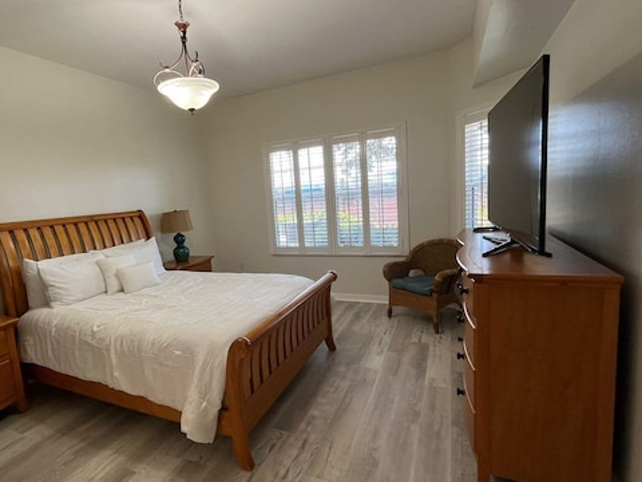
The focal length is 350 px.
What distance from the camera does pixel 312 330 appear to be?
2.87 metres

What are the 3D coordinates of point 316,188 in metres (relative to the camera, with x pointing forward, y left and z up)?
(4.63, 0.09, 0.70)

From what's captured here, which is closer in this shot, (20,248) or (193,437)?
(193,437)

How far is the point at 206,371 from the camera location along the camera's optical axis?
182 cm

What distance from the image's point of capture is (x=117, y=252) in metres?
3.15

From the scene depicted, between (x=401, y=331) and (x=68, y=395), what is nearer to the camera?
(x=68, y=395)

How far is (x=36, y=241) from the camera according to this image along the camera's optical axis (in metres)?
2.79

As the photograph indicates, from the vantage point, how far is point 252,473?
1.83m

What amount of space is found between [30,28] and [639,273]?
3949mm

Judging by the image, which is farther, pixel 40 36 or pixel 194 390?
pixel 40 36

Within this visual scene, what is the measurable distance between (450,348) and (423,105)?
2612 mm

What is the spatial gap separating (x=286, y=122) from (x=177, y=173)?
1619mm

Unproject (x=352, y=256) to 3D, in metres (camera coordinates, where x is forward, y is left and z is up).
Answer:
(4.60, -0.38, -0.20)

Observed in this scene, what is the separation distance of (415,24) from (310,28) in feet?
3.02

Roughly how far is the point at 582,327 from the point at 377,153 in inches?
124

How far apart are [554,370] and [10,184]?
3.89m

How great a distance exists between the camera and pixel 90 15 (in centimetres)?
234

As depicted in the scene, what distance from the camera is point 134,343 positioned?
200cm

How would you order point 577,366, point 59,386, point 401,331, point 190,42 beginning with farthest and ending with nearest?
point 401,331 → point 190,42 → point 59,386 → point 577,366

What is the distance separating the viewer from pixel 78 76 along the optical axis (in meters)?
3.25

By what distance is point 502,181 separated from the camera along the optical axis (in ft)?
7.50

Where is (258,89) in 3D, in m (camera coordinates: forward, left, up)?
(4.50, 0.84, 1.99)

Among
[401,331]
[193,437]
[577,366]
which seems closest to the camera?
[577,366]
